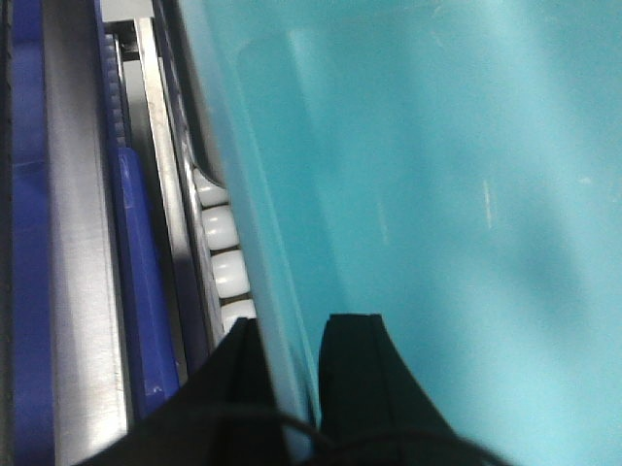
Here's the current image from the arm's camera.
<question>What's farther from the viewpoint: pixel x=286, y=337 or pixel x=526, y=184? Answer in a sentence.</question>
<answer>Looking at pixel x=286, y=337 and pixel x=526, y=184, the one further back is pixel x=526, y=184.</answer>
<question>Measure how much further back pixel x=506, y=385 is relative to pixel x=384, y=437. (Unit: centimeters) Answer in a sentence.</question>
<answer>The depth offset of pixel x=506, y=385 relative to pixel x=384, y=437 is 11.6 centimeters.</answer>
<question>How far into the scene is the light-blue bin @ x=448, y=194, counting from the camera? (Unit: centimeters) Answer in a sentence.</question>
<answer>Looking through the camera, the light-blue bin @ x=448, y=194 is about 19.6 centimeters away.</answer>
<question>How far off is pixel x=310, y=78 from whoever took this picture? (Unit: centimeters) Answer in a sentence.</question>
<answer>The distance from the camera to pixel x=310, y=78 comes out to 19.9 centimeters.</answer>
